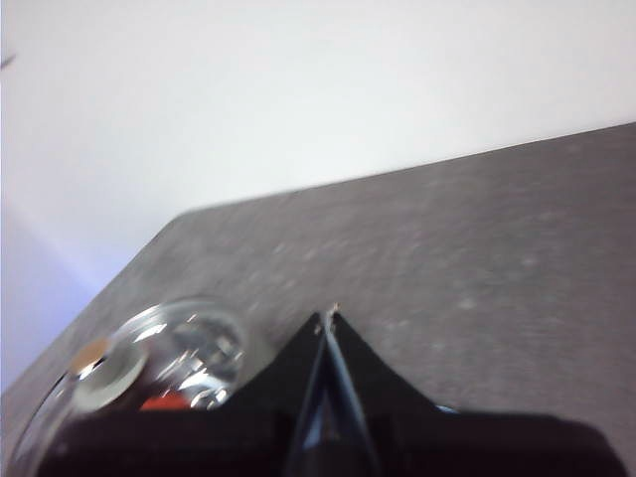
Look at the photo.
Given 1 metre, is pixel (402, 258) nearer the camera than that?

yes

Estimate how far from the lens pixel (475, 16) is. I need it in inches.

24.7 inches

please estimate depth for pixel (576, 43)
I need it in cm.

60.3 centimetres

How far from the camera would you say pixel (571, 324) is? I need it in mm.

428 millimetres

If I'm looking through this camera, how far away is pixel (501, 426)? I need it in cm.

5.6 centimetres

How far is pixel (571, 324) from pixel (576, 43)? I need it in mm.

400 millimetres

